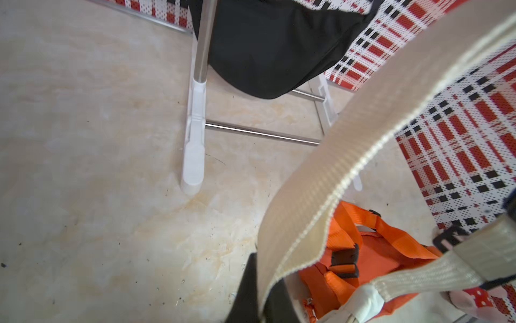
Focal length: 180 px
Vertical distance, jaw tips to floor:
0.223 m
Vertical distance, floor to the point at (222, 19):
0.160 m
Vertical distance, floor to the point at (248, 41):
0.153 m
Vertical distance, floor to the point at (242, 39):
0.150 m
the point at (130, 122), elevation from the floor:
0.000 m
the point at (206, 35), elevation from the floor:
0.145 m
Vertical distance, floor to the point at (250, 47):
0.148 m
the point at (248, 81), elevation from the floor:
0.106 m
